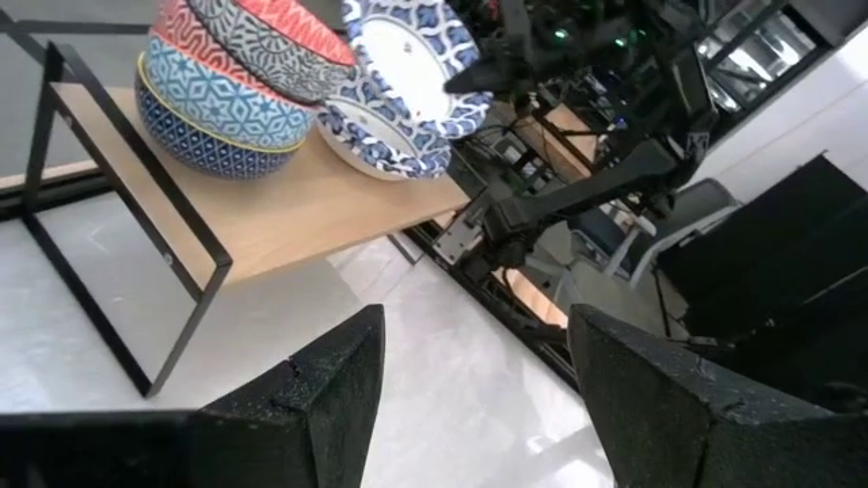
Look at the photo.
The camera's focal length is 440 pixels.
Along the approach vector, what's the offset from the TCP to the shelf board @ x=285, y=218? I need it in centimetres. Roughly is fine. 26 centimetres.
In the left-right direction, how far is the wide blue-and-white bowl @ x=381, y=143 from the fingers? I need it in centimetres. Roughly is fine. 7 centimetres left.
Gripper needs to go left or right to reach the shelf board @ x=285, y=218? Left.
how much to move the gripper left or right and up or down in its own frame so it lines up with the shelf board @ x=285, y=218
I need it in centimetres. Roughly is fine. 14 centimetres left; 5 centimetres down.
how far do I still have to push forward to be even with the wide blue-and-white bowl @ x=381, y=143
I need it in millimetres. 350 millimetres.
